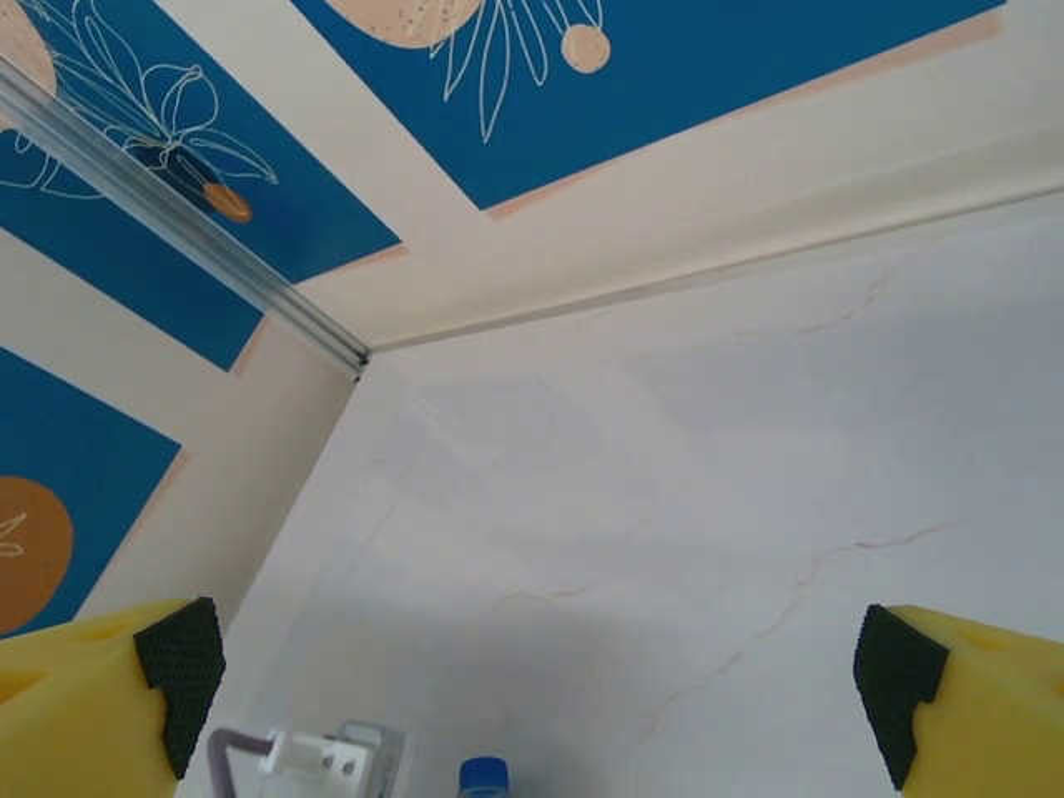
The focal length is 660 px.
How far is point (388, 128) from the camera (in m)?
0.578
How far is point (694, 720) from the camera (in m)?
0.369
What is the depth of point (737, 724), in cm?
35.4
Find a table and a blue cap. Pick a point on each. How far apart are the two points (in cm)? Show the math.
Table: at (748, 501), depth ~ 42.5 cm
Blue cap: at (484, 775), depth ~ 38.7 cm
Gap across the image ~ 23.2 cm
Depth gap = 42.5 - 38.7 = 3.8 cm
Distance = sqrt(gap across the image**2 + depth gap**2) = sqrt(23.2**2 + 3.8**2) = 23.5 cm
